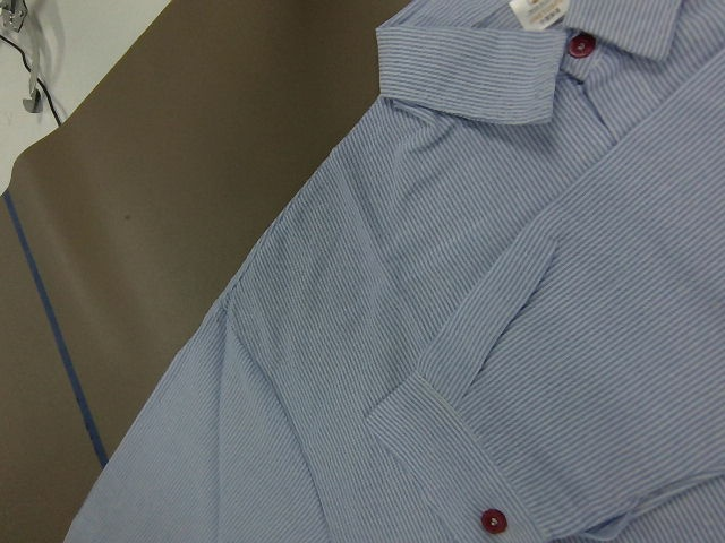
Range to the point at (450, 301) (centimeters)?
~29.6 cm
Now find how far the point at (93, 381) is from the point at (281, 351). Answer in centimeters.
~18.7 cm
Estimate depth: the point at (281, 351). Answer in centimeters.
~34.4 cm
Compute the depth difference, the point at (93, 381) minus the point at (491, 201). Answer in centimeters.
~13.8 cm
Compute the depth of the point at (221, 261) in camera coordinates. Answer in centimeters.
~37.1 cm
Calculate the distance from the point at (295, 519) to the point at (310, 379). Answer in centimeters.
~9.0 cm
